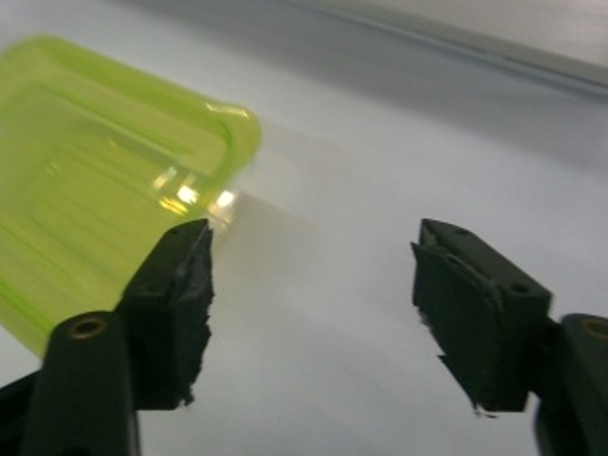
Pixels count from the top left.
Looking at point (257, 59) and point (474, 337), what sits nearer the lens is point (474, 337).
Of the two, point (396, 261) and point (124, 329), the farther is point (396, 261).
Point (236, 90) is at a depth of 0.233 m.
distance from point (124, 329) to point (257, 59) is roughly 0.207 m
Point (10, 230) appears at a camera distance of 0.207 m.
